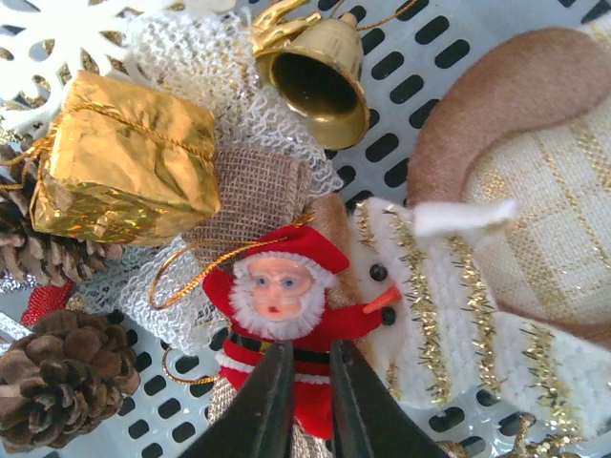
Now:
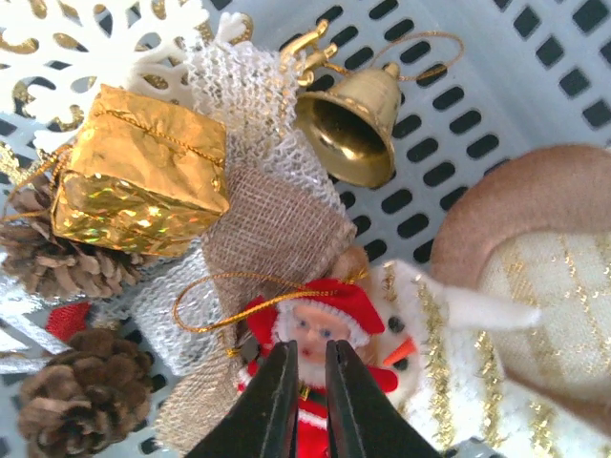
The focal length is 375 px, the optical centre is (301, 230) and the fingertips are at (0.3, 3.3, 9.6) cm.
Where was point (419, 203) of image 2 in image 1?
[406, 147]
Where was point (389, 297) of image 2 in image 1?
[366, 240]
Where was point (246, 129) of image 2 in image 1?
[212, 97]
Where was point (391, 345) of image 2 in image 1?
[374, 294]
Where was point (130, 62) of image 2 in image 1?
[87, 18]
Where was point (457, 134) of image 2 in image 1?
[444, 67]
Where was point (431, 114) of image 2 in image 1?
[414, 49]
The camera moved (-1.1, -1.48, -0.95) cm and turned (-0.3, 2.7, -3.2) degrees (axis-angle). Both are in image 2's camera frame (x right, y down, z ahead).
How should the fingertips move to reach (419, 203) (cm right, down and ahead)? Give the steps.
Same point in image 1: (406, 147)
Lens distortion: small
Corrected for the turn = (406, 147) rotated by (0.3, -2.7, 3.2) degrees = (392, 151)
Parallax in y = 151 - 203 = -52 px
Pixels from centre = 151 - 230 = -79 px
Depth = (focal length · move down - pixels from centre · move ahead) / parallax = (375 · (-1.48) - (-79) · (-0.95)) / (-52) = (-555 - 75.05) / (-52) = -630.05 / (-52) = 12.1 cm
Right of the camera = (x - centre x) · depth / focal length = (419 - 301) · 12.1 / 375 = 3.8 cm
Down from the camera = (y - centre y) · depth / focal length = (203 - 230) · 12.1 / 375 = -0.9 cm
Offset = (right, down, depth) - fingertips = (3.8, -0.9, 12.1) - (0.3, 3.3, 9.6) = (3.5, -4.2, 2.5) cm
Between the fingers? no
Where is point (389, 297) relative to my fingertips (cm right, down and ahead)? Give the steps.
Same point in image 1: (366, 240)
Lens distortion: small
Corrected for the turn = (366, 240) rotated by (0.3, -2.7, 3.2) degrees = (347, 241)
Parallax in y = 241 - 297 = -56 px
Pixels from centre = 241 - 230 = 11 px
Depth = (focal length · move down - pixels from centre · move ahead) / parallax = (375 · (-1.48) - 11 · (-0.95)) / (-56) = (-555 - (-10.45)) / (-56) = -544.55 / (-56) = 9.7 cm
Right of the camera = (x - centre x) · depth / focal length = (389 - 301) · 9.7 / 375 = 2.3 cm
Down from the camera = (y - centre y) · depth / focal length = (297 - 230) · 9.7 / 375 = 1.7 cm
Offset = (right, down, depth) - fingertips = (2.3, 1.7, 9.7) - (0.3, 3.3, 9.6) = (2.0, -1.6, 0.1) cm
Between the fingers? maybe
